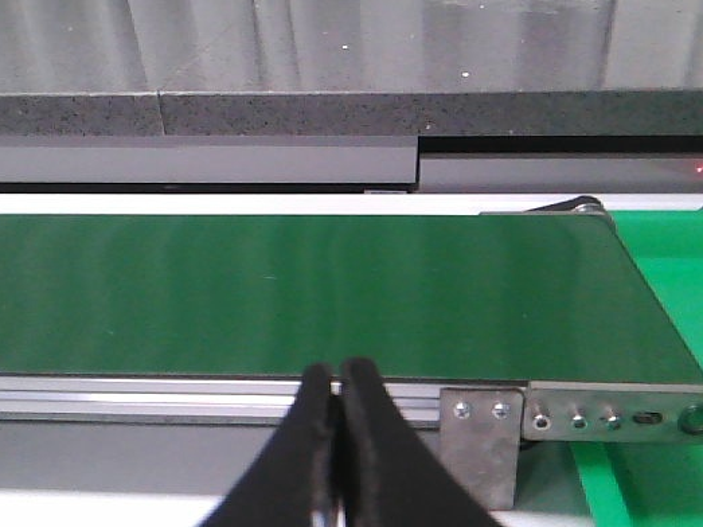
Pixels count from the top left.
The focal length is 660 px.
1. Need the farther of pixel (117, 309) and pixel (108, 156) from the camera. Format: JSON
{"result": "pixel (108, 156)"}
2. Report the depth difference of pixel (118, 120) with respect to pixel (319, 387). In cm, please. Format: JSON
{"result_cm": 46.0}
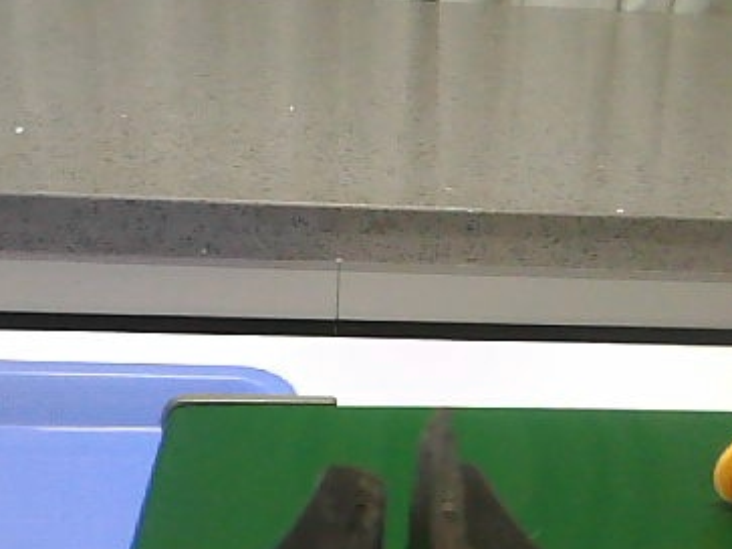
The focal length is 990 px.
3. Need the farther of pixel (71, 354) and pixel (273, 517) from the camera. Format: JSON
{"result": "pixel (71, 354)"}
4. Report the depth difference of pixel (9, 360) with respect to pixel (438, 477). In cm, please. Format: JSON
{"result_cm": 44.5}
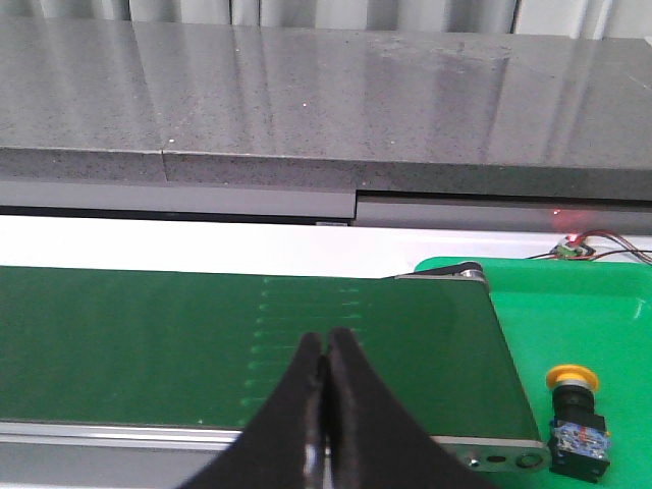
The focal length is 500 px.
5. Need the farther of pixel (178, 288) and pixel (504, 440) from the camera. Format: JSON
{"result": "pixel (178, 288)"}
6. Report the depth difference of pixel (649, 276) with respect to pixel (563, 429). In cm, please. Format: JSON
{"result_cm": 14.5}
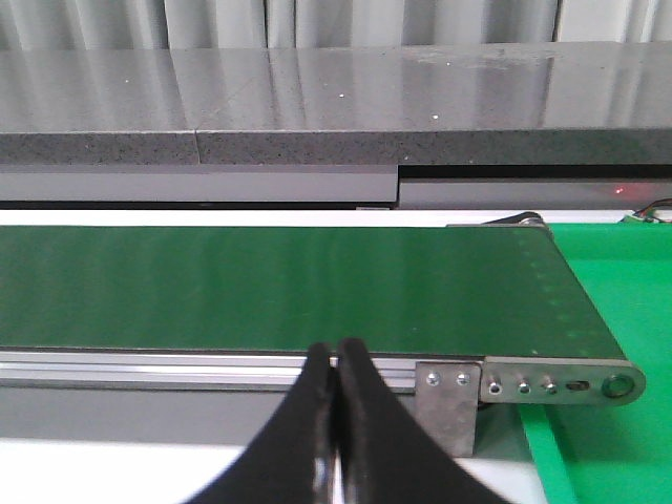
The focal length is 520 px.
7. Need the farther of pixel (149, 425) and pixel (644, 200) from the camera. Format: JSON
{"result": "pixel (644, 200)"}
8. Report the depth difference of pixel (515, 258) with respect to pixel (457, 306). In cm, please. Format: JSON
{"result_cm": 4.7}
